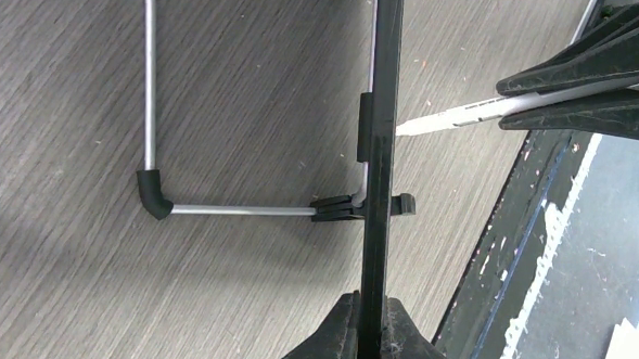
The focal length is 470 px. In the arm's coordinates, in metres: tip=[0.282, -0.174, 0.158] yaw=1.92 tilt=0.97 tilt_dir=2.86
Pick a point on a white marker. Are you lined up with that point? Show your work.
White marker: at (474, 113)
Going straight down, the gripper lands at: (196, 252)
Error right in the image ≈ 0.105 m
Error up in the image ≈ 0.074 m
Image right, in the arm's axes = (cos(yaw), sin(yaw)) = (cos(1.92), sin(1.92)) = (-0.342, 0.940)
Image up, in the arm's axes = (-sin(yaw), cos(yaw)) = (-0.940, -0.342)
Move = error right × image right + error up × image up = 0.105 × (-0.342, 0.940) + 0.074 × (-0.940, -0.342) = (-0.105, 0.073) m
New position = tip + move = (0.282, -0.174) + (-0.105, 0.073) = (0.177, -0.101) m
Distance to move = √((-0.105)² + 0.073²) = 0.128 m
Lined up (within 0.02 m)? 0.128 ≥ 0.02, so no
